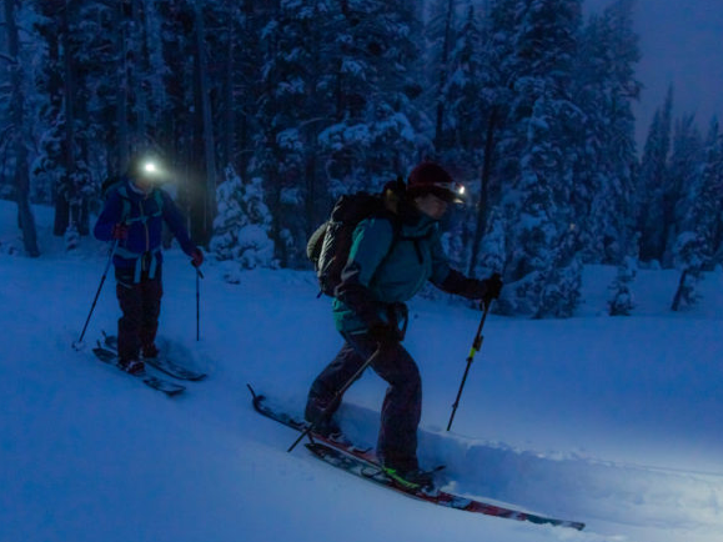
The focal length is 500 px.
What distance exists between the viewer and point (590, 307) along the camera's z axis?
31.9 metres

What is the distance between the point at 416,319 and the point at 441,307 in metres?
13.8

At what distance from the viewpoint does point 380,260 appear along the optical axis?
3.87 metres

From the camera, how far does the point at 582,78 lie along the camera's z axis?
35.6m

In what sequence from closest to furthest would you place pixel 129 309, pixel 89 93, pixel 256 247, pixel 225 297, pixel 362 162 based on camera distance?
pixel 129 309 → pixel 225 297 → pixel 256 247 → pixel 362 162 → pixel 89 93

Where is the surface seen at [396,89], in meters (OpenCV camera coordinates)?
(1.53, -8.21, 22.60)

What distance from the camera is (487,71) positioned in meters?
25.5

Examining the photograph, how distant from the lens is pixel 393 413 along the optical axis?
412cm

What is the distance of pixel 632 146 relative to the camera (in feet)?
138

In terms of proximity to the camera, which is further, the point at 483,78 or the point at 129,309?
the point at 483,78

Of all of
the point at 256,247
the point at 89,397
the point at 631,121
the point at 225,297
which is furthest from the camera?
the point at 631,121

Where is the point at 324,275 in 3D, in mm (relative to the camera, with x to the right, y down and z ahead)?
(-320, 36, 4146)

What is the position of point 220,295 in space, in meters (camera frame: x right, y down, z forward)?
(-2.98, 0.51, 10.26)

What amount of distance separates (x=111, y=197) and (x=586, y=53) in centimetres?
3961

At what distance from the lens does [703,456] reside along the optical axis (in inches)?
184

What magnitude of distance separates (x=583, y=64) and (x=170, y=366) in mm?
38708

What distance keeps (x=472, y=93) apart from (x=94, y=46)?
19.3 meters

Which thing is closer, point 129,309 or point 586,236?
point 129,309

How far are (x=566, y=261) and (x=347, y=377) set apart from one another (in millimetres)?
23316

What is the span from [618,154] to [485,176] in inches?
715

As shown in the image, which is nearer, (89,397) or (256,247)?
(89,397)

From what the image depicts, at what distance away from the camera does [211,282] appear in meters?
13.1

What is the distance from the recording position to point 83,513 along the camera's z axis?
2557mm
